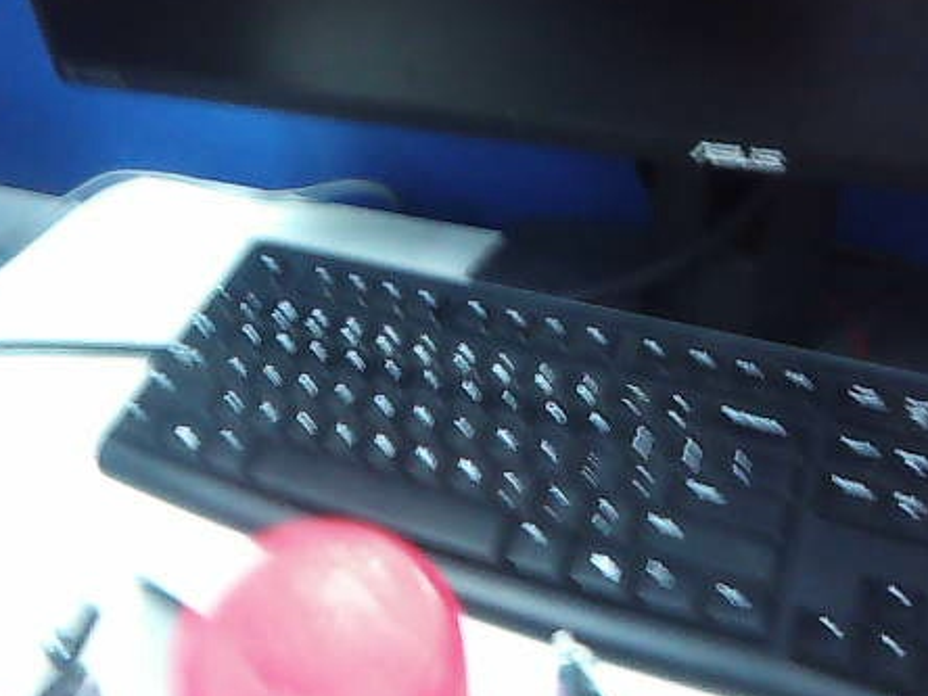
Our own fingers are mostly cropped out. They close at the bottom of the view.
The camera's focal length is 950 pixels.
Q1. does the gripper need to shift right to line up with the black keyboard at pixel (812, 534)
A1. Yes.

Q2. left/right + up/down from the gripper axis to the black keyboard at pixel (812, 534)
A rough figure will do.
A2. 15 centimeters right, 17 centimeters down.

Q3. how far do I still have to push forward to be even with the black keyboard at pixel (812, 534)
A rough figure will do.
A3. 19 centimeters.

